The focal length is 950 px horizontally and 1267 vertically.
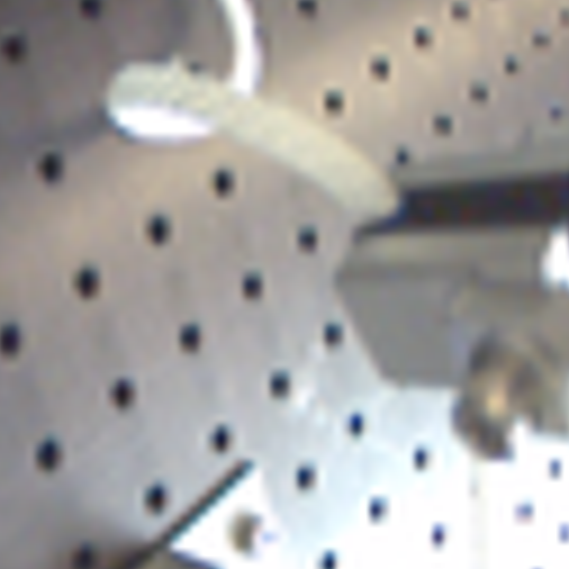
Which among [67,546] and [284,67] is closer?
[67,546]

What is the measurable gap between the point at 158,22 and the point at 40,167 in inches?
1.78

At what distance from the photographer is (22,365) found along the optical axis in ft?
0.76

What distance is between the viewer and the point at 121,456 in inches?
9.86

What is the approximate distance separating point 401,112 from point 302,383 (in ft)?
0.26

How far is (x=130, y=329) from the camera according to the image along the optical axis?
252mm

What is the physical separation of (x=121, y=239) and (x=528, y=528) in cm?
20.8

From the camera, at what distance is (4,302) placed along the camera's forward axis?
227mm

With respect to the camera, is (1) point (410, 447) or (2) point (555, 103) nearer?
(1) point (410, 447)

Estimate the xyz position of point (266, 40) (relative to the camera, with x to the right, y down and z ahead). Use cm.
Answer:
(-0.5, -5.5, 28.1)

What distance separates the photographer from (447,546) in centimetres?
34.2

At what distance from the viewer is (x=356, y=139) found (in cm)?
30.7

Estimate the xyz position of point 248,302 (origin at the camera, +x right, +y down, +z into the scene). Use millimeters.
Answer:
(-11, 4, 278)

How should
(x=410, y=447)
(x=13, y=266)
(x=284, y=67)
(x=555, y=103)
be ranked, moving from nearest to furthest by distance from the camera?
(x=13, y=266), (x=284, y=67), (x=410, y=447), (x=555, y=103)

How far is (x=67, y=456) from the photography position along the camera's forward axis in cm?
24.0

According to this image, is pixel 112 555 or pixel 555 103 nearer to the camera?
pixel 112 555

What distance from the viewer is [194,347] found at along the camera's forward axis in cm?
26.8

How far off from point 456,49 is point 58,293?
6.77 inches

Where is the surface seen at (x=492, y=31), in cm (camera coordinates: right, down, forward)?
(8.0, -7.2, 35.5)

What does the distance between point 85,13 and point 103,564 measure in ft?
0.37

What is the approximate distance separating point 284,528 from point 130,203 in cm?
9.2

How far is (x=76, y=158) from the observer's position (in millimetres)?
240

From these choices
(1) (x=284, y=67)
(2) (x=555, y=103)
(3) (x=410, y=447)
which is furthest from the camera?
(2) (x=555, y=103)
